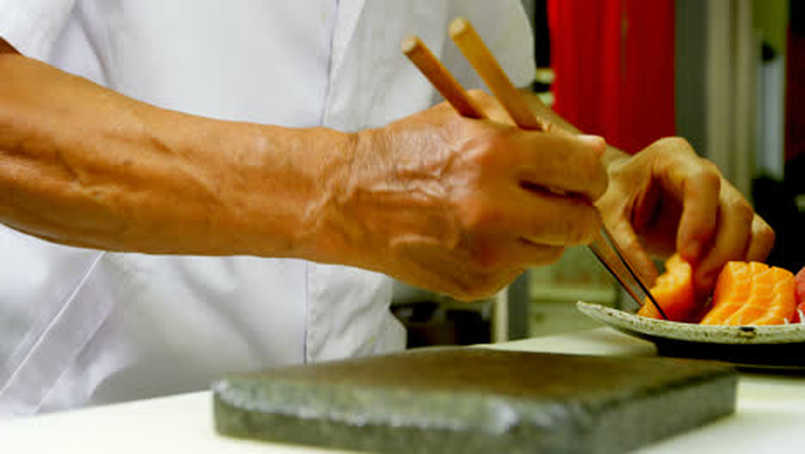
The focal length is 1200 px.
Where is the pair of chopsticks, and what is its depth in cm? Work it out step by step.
Position in the image: (520, 121)
Edge pixels: (417, 38), (664, 317)
Span in pixels = √((664 − 417)² + (317 − 38)²) = 373 px
Real span ≈ 24.0 cm
Distance = focal length × real span ÷ span in pixels = 1200 × 24.0 ÷ 373 = 77.2 cm
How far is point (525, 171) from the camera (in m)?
0.796
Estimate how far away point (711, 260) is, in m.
1.159
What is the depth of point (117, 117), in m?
0.861
